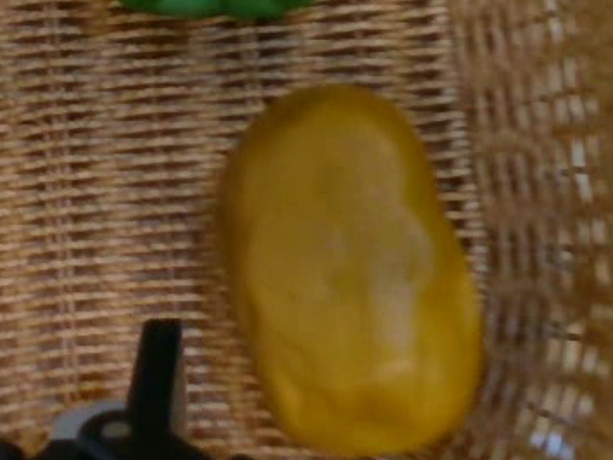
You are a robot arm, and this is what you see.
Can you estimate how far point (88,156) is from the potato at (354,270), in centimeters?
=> 10.2 centimeters
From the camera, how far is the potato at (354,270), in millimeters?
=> 245 millimeters
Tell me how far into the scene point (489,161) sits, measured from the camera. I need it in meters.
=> 0.304 meters
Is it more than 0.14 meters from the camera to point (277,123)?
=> Yes
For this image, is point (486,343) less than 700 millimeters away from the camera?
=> Yes
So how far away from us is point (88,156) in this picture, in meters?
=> 0.306 meters
